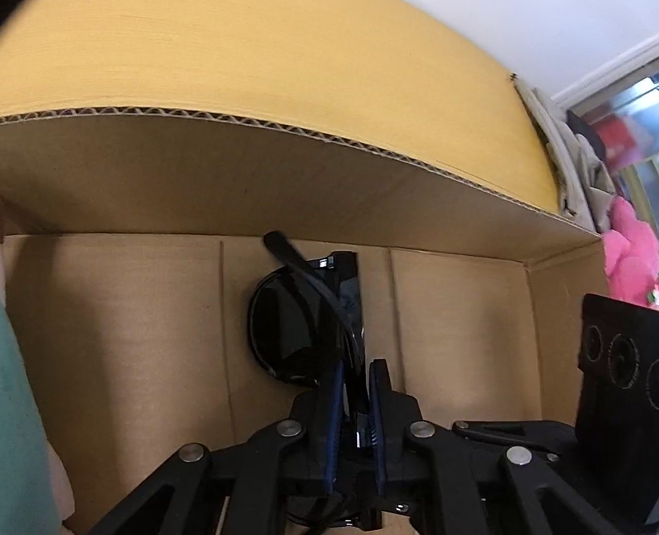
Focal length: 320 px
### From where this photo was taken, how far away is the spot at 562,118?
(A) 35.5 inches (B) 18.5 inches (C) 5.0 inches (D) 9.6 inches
B

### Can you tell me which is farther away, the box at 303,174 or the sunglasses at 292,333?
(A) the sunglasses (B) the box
A

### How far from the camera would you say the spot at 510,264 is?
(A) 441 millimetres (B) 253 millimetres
B

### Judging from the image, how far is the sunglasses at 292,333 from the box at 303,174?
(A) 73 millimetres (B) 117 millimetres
A

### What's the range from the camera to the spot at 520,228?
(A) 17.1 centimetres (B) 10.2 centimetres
A

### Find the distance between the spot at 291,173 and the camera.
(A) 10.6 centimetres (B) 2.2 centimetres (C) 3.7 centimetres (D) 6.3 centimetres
A

